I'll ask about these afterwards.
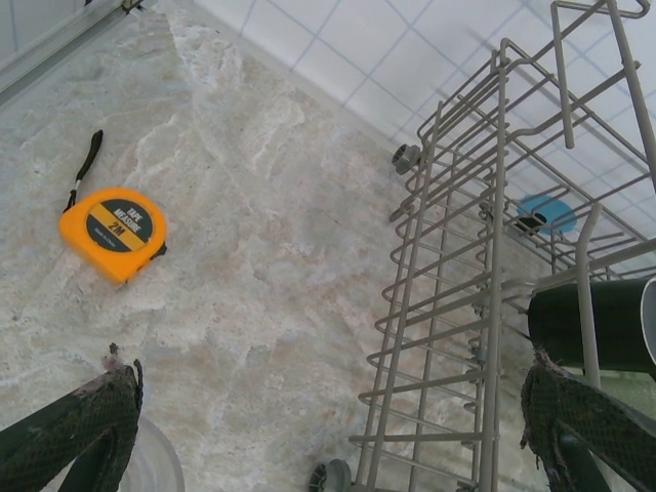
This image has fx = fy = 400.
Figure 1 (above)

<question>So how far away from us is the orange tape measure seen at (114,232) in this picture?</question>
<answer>Approximately 10.5 inches.</answer>
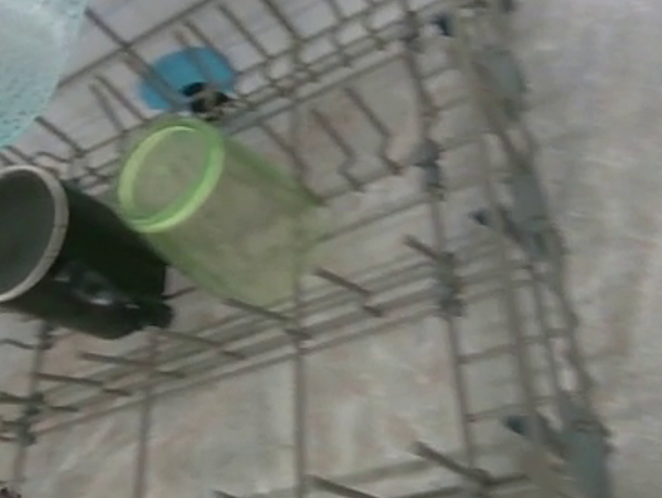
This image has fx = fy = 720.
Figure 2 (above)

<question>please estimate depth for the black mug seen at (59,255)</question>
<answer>Roughly 15.0 inches from the viewpoint.</answer>
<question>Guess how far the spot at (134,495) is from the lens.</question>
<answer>The camera is 17.6 inches from the spot at (134,495).</answer>
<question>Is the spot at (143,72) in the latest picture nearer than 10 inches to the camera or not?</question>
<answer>Nope</answer>
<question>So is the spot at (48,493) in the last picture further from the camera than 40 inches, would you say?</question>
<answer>Nope</answer>
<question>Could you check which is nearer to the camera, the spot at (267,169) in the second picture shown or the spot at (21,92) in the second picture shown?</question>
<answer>The spot at (21,92) in the second picture shown is the nearer one.</answer>
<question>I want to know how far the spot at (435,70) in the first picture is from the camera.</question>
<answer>17.1 inches, roughly.</answer>
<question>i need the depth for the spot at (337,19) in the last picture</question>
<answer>20.6 inches from the camera.</answer>
